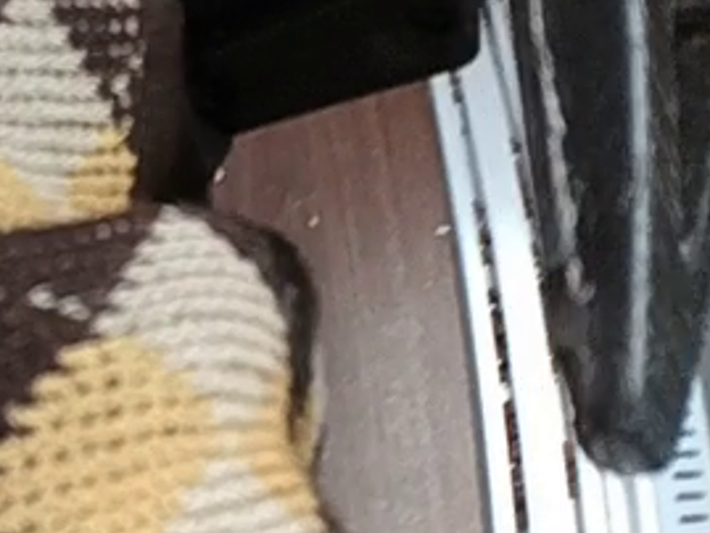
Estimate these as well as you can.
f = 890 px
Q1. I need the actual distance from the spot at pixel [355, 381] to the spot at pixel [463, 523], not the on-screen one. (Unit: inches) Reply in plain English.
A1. ~3.3 in

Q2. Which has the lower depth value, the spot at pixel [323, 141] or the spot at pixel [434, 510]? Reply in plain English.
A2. Going with the spot at pixel [434, 510].

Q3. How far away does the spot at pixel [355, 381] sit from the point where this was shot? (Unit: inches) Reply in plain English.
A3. Maybe 16.6 in.

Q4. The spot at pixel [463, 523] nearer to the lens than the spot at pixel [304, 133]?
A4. Yes

